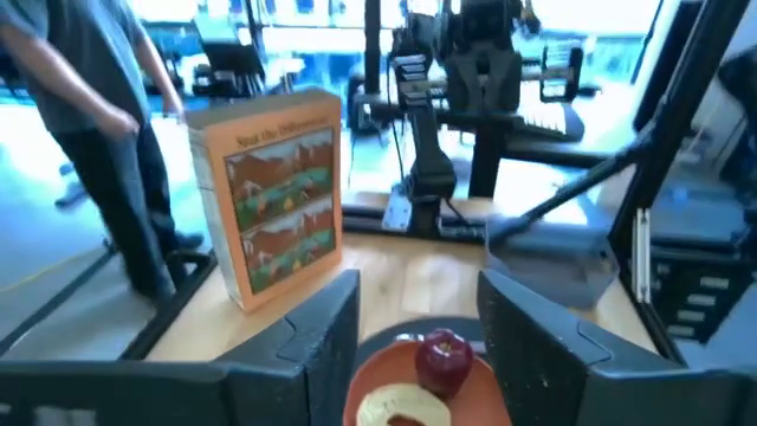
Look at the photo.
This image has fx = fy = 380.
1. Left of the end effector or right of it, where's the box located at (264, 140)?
Left.
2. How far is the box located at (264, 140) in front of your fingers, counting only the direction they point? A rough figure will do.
39 centimeters.
